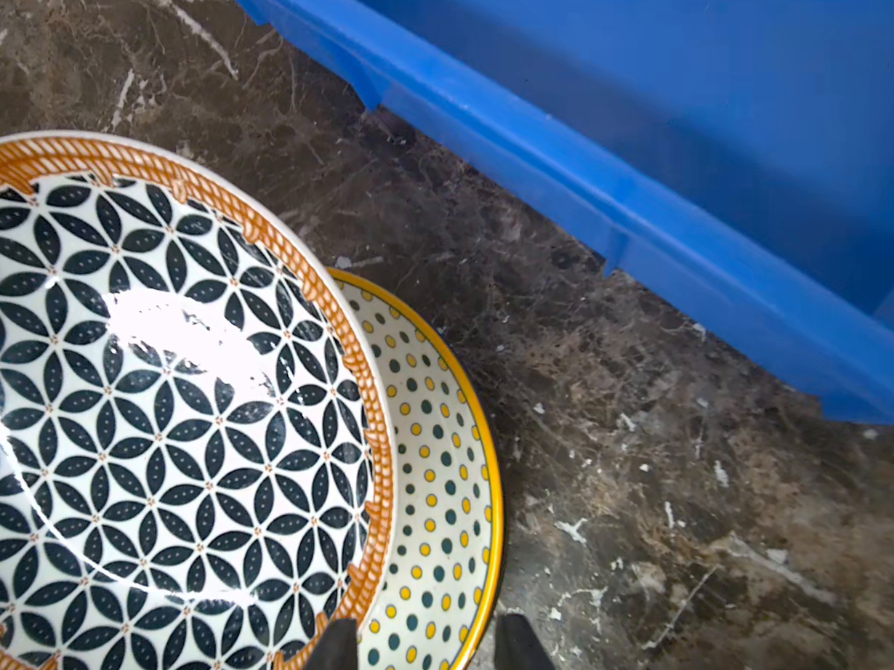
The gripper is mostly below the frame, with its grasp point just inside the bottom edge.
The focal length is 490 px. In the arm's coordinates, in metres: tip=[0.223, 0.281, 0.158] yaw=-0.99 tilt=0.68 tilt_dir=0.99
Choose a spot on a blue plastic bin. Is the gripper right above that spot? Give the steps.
Blue plastic bin: pixel (817, 124)
Where the gripper would land: (502, 540)
Gap right in the picture ≈ 0.132 m
Gap up in the picture ≈ 0.159 m
Picture right, in the arm's axes = (cos(yaw), sin(yaw)) = (cos(-0.99), sin(-0.99)) = (0.549, -0.836)
Picture up, in the arm's axes = (-sin(yaw), cos(yaw)) = (0.836, 0.549)
Move = gap right × picture right + gap up × picture up = 0.132 × (0.549, -0.836) + 0.159 × (0.836, 0.549) = (0.205, -0.023) m
Goal = tip + move = (0.223, 0.281) + (0.205, -0.023) = (0.428, 0.258) m
Distance to move = √(0.205² + (-0.023)²) = 0.206 m
Lined up (within 0.02 m)? 0.206 ≥ 0.02, so no
